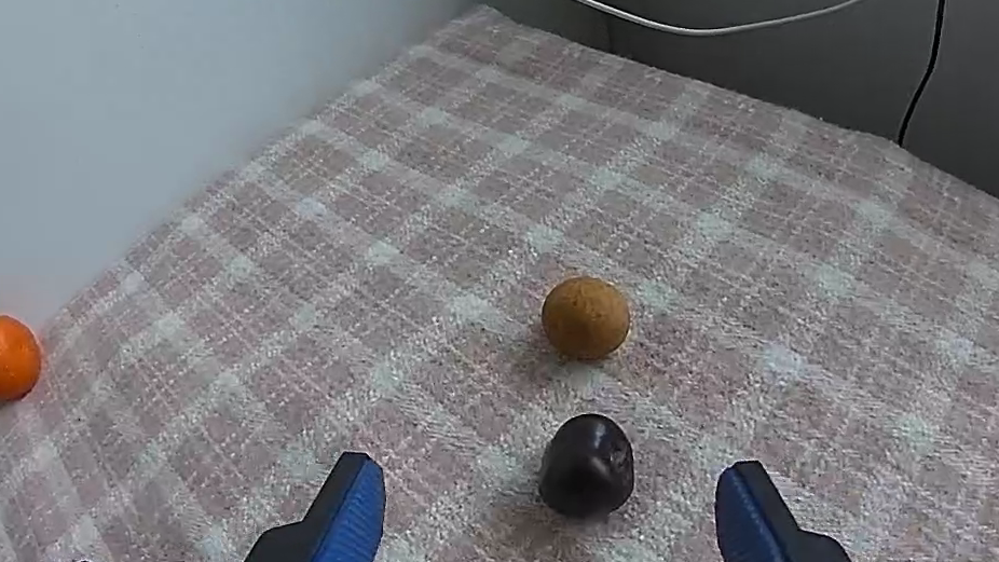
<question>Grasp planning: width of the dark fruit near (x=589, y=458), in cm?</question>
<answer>Somewhere near 2.3 centimeters.</answer>
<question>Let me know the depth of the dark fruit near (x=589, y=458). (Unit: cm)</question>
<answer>The dark fruit near (x=589, y=458) sits about 16.3 centimeters away.</answer>
